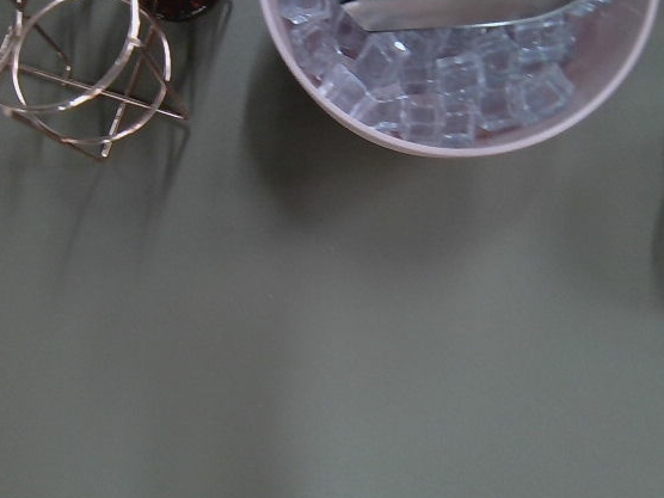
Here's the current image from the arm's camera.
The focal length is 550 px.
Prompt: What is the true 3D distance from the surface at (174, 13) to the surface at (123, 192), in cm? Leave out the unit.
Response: 11.9

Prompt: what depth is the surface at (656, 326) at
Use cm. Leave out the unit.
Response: 36.4

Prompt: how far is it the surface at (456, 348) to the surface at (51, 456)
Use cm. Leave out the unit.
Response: 26.5

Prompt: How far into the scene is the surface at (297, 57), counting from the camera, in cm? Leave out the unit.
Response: 29.4

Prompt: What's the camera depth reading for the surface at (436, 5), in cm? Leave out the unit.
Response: 28.4

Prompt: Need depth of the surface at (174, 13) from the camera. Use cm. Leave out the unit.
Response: 34.3

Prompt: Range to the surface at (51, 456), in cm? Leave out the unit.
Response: 34.6

